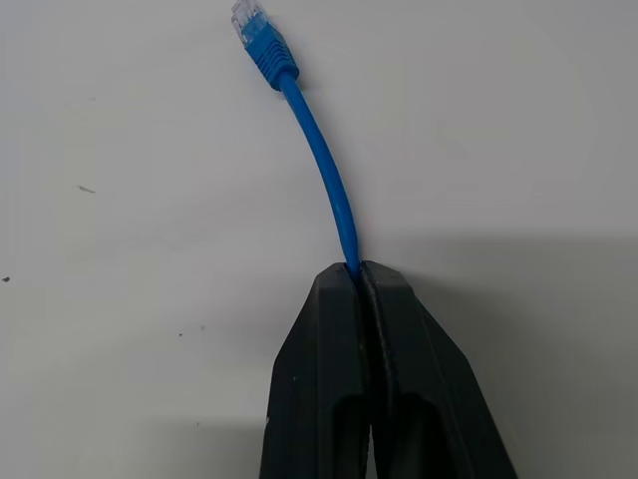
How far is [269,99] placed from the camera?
0.115 meters

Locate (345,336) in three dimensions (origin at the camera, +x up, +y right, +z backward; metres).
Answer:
(-0.016, 0.005, -0.067)

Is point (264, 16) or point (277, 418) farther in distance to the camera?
point (264, 16)

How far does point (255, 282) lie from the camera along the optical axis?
10.4cm

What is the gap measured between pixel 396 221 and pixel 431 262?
14mm

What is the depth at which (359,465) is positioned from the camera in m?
0.064

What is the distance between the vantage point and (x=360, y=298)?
0.084 metres

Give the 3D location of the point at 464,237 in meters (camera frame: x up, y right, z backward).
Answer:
(0.001, 0.038, -0.099)

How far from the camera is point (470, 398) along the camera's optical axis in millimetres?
61

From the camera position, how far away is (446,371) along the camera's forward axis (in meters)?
0.063

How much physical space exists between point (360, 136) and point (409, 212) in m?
0.025

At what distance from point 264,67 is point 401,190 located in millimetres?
50

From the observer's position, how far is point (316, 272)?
10.2cm

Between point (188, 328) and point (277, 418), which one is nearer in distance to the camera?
point (277, 418)

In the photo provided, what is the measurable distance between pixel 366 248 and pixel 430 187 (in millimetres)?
23

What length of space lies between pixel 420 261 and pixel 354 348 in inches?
1.65

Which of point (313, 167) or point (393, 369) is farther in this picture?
point (313, 167)

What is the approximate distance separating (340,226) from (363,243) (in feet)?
0.036

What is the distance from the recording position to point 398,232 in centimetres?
10.1

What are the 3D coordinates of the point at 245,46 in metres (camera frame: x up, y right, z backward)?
(0.055, -0.019, -0.109)

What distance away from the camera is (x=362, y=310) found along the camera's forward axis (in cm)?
8.1
